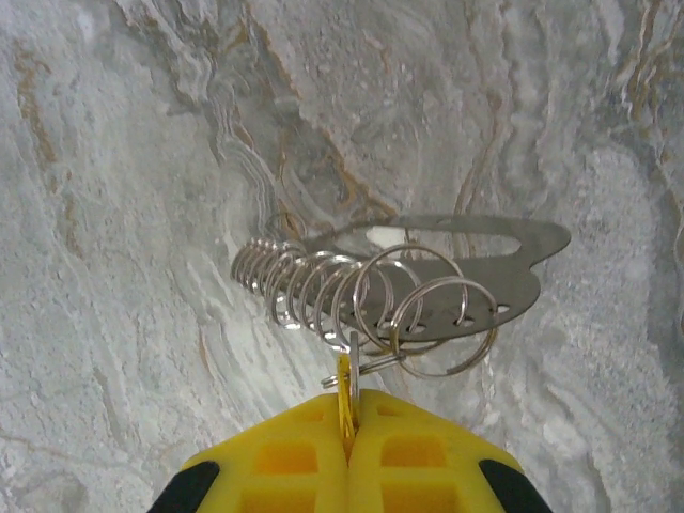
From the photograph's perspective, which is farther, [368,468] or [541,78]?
[541,78]

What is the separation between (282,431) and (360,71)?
195 millimetres

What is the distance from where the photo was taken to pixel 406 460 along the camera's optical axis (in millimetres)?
72

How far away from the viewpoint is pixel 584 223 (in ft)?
0.696

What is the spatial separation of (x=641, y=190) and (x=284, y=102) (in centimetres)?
19.0

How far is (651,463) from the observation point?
206 millimetres

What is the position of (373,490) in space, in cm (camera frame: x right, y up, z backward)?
(0.4, -3.2, -5.7)

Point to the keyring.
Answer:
(417, 310)

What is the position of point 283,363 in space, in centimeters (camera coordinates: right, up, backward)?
(-3.1, -5.5, -21.5)

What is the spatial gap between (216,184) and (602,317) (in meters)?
0.210

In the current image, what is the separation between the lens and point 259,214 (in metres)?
0.218

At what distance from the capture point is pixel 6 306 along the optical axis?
8.68 inches

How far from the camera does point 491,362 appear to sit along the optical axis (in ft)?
0.692

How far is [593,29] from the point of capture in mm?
216

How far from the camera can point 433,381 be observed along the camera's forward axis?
212 mm

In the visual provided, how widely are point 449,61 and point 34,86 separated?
8.81 inches

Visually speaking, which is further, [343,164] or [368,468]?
[343,164]
